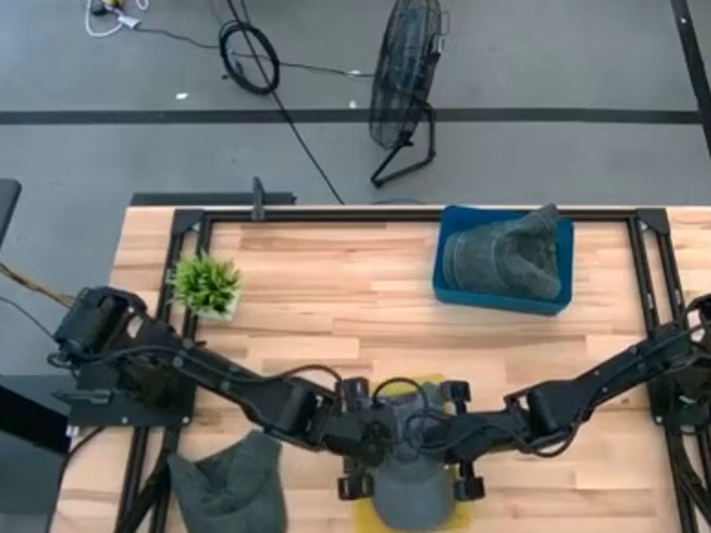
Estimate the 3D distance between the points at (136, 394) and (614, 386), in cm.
69.1
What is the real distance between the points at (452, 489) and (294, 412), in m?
0.283
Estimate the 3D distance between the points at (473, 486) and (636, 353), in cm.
32.5
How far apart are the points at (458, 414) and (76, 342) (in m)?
0.531
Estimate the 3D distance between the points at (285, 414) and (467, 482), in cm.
30.2
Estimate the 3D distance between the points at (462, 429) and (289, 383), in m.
0.235
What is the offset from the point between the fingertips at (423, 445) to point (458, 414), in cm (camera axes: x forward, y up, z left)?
-5.0, 6.1, -5.4
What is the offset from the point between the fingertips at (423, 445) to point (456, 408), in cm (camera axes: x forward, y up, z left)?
-4.6, 6.9, -5.1
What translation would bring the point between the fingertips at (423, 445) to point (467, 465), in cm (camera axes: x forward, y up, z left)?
-7.5, -1.2, -6.6
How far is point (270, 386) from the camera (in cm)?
72.6
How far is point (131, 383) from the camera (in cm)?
87.7
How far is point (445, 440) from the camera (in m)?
0.834
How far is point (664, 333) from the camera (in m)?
0.679
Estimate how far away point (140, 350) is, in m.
0.648
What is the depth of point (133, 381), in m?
0.874
